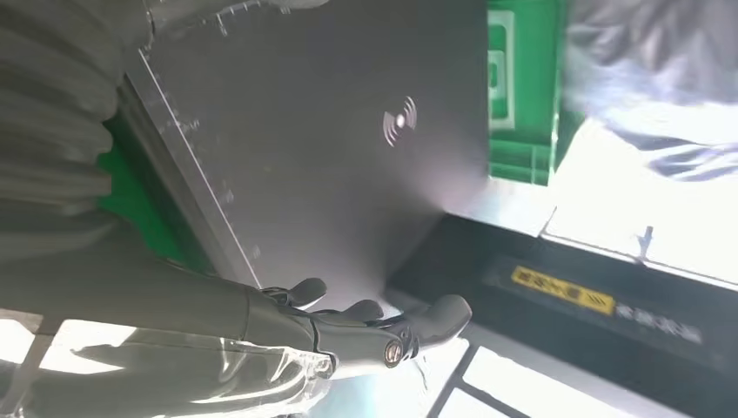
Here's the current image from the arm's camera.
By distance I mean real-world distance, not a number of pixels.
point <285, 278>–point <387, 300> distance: 167 millimetres.
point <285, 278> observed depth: 297 millimetres.
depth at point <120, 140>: 207 millimetres.
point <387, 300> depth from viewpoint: 430 millimetres.
